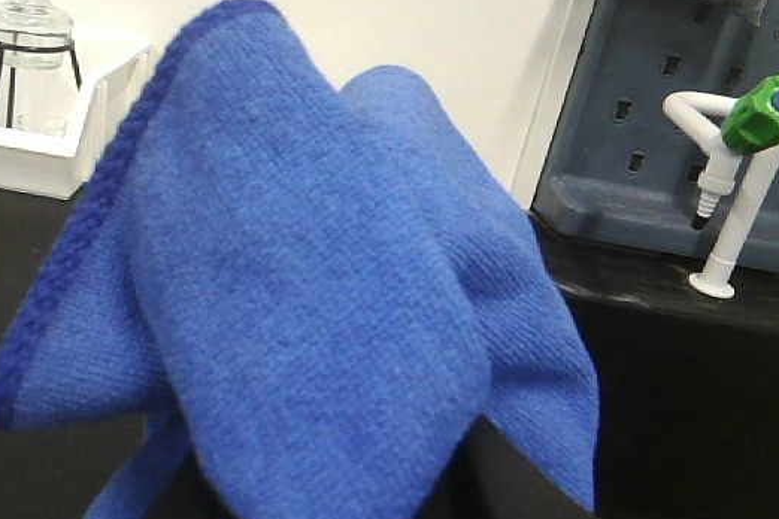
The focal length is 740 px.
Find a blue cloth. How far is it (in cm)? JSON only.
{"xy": [311, 330], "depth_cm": 8.8}
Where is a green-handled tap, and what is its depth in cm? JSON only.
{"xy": [757, 121], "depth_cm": 49.7}
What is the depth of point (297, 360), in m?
0.09
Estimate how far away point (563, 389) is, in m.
0.12
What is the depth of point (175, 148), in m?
0.10
